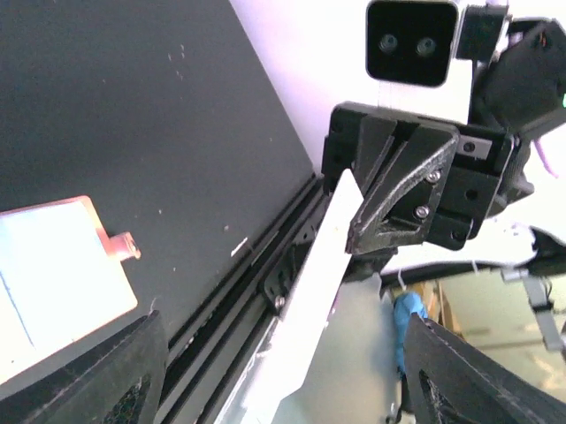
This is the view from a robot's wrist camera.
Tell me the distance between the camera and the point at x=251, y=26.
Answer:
704 millimeters.
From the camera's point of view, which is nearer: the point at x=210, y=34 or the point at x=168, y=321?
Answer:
The point at x=168, y=321.
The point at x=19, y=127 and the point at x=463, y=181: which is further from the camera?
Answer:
The point at x=19, y=127.
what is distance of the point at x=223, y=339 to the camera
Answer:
374 millimeters.
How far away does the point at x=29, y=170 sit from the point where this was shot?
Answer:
262 millimeters.
